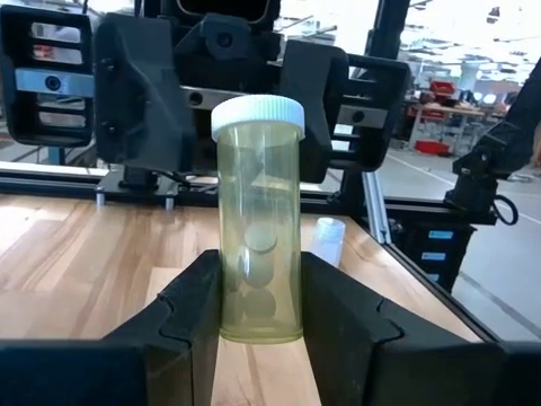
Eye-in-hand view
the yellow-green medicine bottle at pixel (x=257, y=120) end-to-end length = 0.063 metres
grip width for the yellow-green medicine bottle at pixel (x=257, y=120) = 0.021 metres
